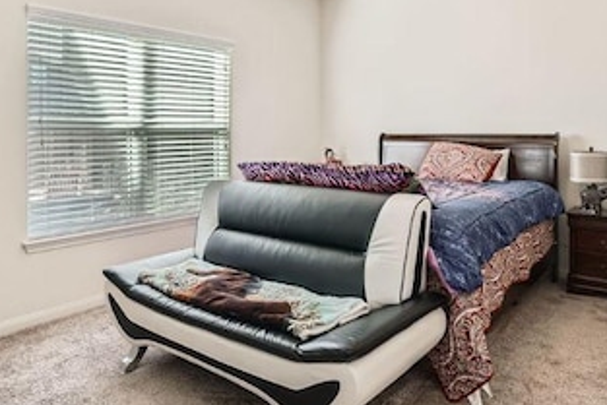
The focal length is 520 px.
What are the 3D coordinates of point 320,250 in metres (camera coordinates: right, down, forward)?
(0.07, 0.20, 2.42)

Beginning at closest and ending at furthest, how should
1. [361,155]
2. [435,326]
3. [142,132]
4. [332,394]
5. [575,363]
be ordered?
[332,394], [435,326], [575,363], [142,132], [361,155]

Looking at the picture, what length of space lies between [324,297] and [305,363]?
1.68ft

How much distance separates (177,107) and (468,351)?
2600 millimetres

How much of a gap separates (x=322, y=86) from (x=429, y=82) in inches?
45.7

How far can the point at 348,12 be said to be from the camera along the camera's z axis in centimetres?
510

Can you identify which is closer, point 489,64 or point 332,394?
point 332,394

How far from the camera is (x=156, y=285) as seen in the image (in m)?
2.38

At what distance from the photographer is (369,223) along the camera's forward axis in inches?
90.1

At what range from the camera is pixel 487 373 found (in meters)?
2.35

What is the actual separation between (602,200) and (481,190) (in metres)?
0.99

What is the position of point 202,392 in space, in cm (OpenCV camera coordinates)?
(-45, 81, 239)

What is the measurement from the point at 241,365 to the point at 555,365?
1660 mm

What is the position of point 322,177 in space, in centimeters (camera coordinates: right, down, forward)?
(9, -14, 259)

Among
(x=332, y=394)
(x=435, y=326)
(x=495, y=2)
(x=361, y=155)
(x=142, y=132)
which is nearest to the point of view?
(x=332, y=394)

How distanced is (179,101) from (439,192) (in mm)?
1999

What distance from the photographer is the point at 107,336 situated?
2999 mm

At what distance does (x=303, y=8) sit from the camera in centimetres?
502

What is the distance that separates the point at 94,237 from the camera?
11.2ft

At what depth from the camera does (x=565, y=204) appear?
418 cm

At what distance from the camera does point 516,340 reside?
10.0 ft

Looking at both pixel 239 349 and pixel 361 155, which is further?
pixel 361 155

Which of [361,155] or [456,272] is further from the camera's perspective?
[361,155]
